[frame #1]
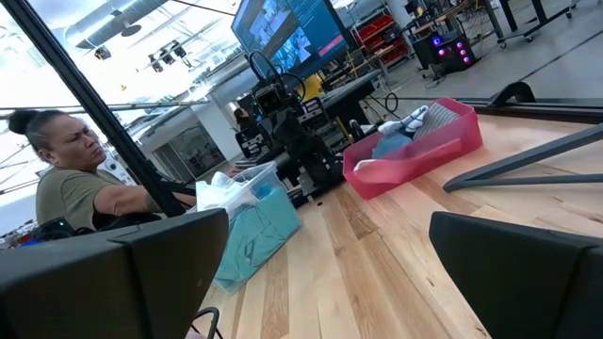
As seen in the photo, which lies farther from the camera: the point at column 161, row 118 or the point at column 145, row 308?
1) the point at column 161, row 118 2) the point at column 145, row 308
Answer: 1
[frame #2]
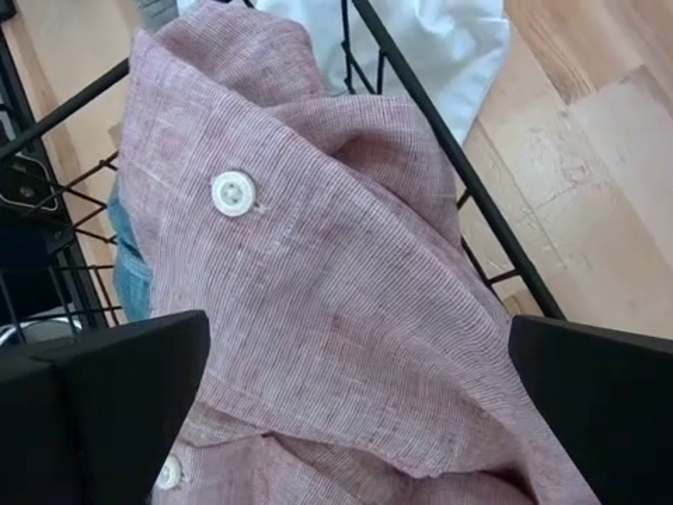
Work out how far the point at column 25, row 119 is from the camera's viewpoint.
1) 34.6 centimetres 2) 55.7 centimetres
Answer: 1
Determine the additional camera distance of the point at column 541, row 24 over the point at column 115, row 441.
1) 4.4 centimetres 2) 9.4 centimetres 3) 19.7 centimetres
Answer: 3
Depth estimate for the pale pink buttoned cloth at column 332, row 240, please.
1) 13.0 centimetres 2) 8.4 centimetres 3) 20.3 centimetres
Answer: 1
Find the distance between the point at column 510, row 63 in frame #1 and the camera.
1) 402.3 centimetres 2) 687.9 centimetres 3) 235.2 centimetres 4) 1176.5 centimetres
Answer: 1
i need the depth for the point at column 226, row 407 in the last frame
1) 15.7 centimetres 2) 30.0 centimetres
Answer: 1
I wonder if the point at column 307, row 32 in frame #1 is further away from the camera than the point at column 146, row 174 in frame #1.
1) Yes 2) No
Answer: 1
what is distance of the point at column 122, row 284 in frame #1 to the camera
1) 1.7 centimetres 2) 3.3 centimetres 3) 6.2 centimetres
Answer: 3
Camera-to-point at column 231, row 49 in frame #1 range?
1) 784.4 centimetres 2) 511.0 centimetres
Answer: 2
